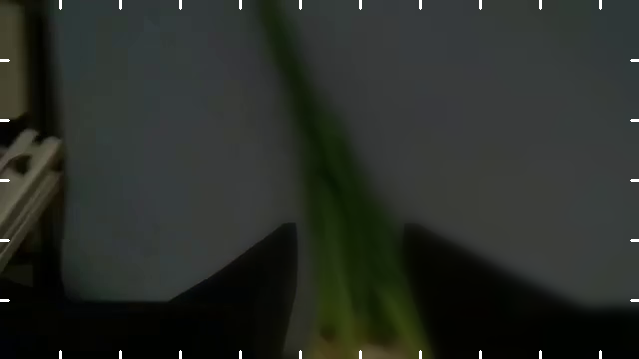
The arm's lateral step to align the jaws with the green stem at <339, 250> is 2mm left.
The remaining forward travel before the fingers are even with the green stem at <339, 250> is 38mm.
